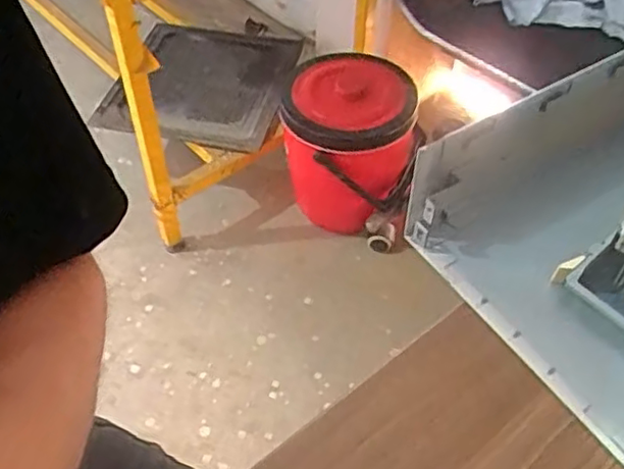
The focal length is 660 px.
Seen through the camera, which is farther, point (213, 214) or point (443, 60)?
point (443, 60)

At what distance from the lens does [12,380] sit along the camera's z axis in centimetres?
23.1

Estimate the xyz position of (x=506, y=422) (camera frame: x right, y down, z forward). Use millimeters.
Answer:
(91, 88, 310)

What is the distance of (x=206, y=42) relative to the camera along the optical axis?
141.1cm

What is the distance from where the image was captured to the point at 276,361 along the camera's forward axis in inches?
44.17

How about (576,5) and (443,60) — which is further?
(443,60)

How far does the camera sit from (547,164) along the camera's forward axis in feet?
1.32

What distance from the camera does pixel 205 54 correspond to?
4.593ft

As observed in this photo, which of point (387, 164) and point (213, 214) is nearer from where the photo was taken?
point (387, 164)

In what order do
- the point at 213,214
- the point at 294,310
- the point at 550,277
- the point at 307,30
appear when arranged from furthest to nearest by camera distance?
the point at 307,30 → the point at 213,214 → the point at 294,310 → the point at 550,277

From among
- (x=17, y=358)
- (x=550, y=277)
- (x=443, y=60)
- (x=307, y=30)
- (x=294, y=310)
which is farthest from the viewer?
(x=307, y=30)

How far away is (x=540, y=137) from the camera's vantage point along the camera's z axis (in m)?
0.39

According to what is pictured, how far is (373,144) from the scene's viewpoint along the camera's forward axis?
1.14 m

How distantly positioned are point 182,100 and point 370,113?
0.38m

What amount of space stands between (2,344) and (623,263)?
29.1cm

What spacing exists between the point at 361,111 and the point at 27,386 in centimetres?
93.4

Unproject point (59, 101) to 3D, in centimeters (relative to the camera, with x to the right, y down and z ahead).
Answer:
(-10.9, -5.8, 28.7)

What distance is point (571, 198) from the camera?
15.91 inches

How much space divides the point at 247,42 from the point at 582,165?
3.598 feet

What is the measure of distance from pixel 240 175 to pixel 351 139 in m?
0.30

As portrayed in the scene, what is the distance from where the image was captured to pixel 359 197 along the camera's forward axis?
1193 mm

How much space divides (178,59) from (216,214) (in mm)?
342

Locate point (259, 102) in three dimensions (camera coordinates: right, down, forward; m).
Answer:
(-0.098, -0.247, 1.242)
